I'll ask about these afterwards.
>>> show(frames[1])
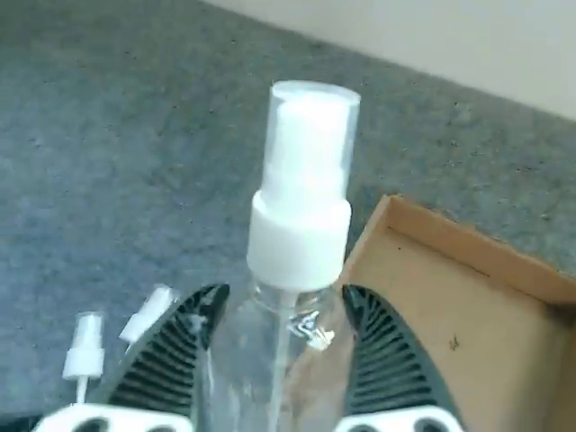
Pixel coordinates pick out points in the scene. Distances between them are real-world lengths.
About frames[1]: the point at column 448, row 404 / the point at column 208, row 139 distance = 12.0 in
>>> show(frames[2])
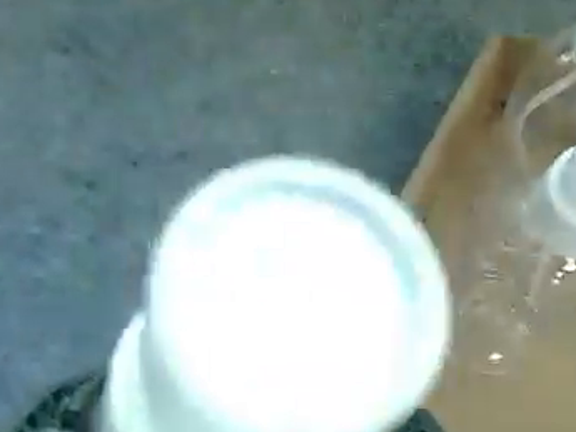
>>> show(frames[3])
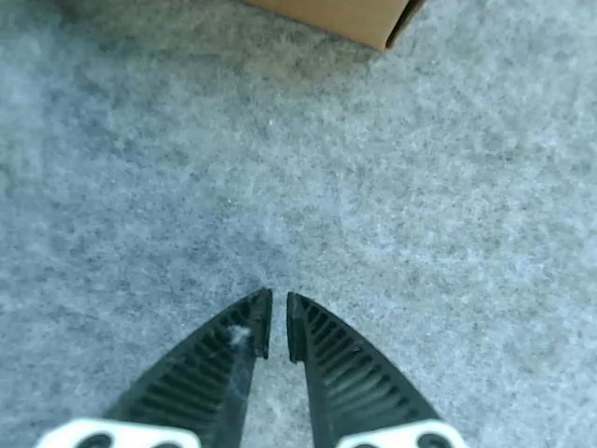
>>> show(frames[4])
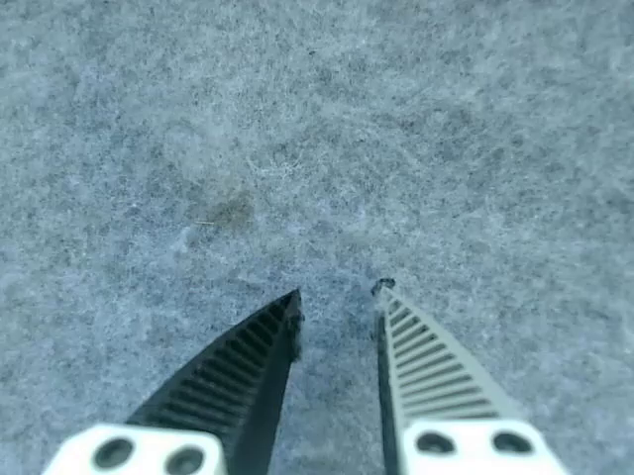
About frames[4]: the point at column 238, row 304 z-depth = 5.4 in
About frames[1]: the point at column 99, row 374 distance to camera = 10.2 in
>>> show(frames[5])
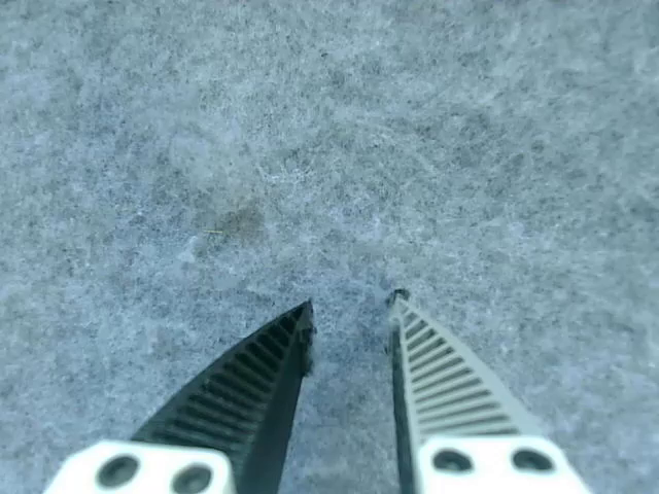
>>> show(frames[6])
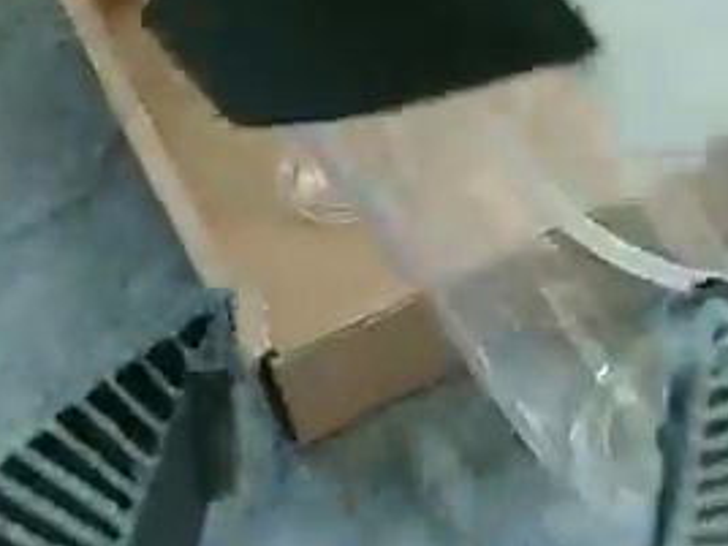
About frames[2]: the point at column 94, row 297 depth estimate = 12.0 in
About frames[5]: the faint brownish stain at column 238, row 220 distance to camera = 5.5 in
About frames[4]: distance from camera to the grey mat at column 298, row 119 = 5.4 in
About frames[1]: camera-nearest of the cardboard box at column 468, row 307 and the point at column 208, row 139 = the cardboard box at column 468, row 307
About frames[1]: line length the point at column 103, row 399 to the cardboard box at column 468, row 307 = 10.0 in
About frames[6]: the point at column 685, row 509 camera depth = 3.8 in
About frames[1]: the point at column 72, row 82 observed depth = 15.0 in
